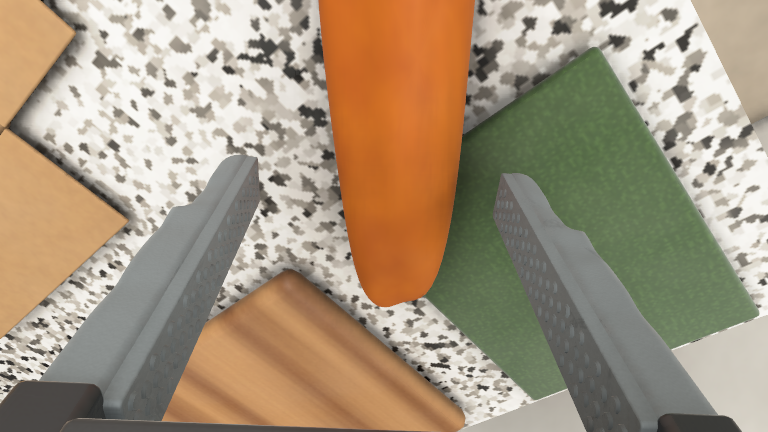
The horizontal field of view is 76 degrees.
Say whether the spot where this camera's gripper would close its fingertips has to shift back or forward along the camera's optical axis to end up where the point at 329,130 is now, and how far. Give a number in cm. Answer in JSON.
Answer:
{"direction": "forward", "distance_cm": 3.3}

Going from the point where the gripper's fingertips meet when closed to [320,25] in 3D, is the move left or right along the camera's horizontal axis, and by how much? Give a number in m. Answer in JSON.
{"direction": "left", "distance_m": 0.019}

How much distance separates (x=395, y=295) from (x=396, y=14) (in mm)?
111

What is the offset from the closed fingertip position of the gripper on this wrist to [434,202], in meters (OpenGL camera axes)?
(0.019, -0.005, -0.001)

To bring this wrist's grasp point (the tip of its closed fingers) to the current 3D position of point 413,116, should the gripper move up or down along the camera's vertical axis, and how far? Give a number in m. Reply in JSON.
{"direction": "up", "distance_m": 0.020}

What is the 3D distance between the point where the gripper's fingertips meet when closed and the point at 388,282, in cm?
4.6

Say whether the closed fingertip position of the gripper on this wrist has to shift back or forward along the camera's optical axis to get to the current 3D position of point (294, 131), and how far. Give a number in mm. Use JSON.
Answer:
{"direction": "forward", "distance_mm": 34}

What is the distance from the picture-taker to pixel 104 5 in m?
0.179

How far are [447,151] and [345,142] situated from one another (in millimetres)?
34

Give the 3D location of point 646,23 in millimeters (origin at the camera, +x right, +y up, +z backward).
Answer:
(89, 65, -168)

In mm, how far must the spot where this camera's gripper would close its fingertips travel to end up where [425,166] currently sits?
18

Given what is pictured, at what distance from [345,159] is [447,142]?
0.036 metres

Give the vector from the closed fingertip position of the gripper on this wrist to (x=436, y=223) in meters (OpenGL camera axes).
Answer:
(0.020, -0.013, -0.007)

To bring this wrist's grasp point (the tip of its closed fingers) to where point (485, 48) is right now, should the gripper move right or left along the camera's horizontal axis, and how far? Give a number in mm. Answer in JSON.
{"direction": "right", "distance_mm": 38}

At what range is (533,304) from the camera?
129mm

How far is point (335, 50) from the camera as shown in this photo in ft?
0.504

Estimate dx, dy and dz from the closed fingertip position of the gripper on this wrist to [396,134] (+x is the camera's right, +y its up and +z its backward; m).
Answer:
(0.005, 0.015, 0.015)

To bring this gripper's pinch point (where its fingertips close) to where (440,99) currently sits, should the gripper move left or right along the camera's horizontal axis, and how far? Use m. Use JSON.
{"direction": "right", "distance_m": 0.019}

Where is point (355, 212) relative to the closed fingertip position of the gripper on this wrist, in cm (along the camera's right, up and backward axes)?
(-0.9, -0.9, -1.1)

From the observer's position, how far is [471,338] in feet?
0.831
